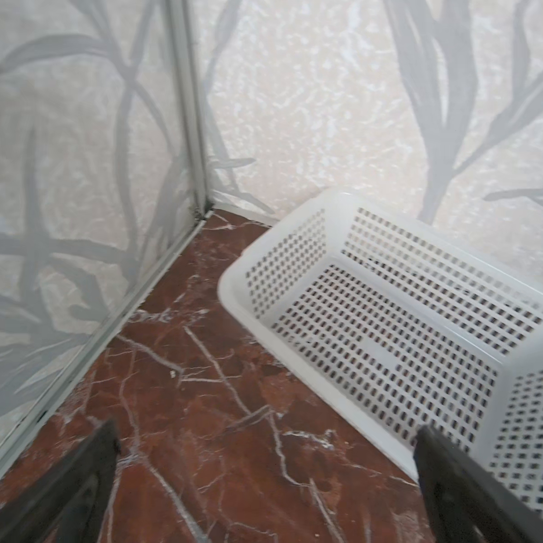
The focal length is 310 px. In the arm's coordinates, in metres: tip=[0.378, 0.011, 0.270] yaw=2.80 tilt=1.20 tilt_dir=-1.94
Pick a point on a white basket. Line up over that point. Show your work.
White basket: at (415, 332)
Where the gripper would land: (245, 528)
Gap right in the picture ≈ 0.230 m
Gap up in the picture ≈ 0.198 m
Picture right, in the arm's axes = (cos(yaw), sin(yaw)) = (cos(2.80), sin(2.80)) = (-0.942, 0.335)
Picture up, in the arm's axes = (-sin(yaw), cos(yaw)) = (-0.335, -0.942)
Move = gap right · picture right + gap up · picture up = 0.230 · (-0.942, 0.335) + 0.198 · (-0.335, -0.942) = (-0.283, -0.109) m
New position = tip + move = (0.378, 0.011) + (-0.283, -0.109) = (0.095, -0.098) m
Length of the move = √((-0.283)² + (-0.109)²) = 0.303 m
Already lined up (within 0.02 m)? 0.303 ≥ 0.02, so no
